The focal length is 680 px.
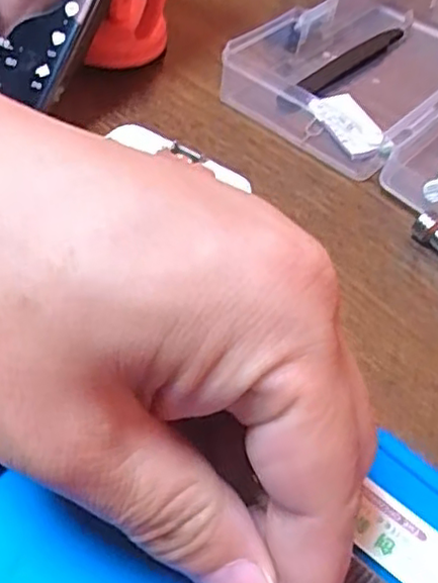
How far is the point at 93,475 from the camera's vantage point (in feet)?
0.400

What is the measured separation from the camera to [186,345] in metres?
0.112

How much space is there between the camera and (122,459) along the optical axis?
12.4 centimetres

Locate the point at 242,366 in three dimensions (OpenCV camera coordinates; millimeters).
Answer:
(4, 13, 116)

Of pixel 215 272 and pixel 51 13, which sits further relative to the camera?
pixel 51 13

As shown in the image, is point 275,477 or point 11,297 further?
point 275,477

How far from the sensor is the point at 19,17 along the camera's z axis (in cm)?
28.1

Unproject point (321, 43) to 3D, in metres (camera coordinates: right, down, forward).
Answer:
(0.053, -0.130, 0.367)

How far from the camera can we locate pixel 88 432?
11.8 centimetres

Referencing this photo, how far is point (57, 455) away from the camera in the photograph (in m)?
0.118

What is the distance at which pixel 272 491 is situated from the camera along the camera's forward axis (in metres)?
0.130

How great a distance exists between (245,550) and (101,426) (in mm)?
45

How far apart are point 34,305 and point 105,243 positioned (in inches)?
0.61

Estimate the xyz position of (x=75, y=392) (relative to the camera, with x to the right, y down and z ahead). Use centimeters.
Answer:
(-2.5, 1.7, 11.3)

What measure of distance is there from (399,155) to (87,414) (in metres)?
0.216

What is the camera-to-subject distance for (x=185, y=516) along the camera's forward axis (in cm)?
13.3

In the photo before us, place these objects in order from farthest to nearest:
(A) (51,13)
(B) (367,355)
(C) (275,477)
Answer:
(A) (51,13) → (B) (367,355) → (C) (275,477)

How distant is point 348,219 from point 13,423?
19.5cm

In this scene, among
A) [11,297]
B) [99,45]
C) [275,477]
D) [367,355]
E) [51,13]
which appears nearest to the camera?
[11,297]

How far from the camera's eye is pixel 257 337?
0.378ft

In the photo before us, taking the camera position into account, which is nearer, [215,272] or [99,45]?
[215,272]

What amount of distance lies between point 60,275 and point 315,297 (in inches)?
1.77

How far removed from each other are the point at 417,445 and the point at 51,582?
0.117 metres
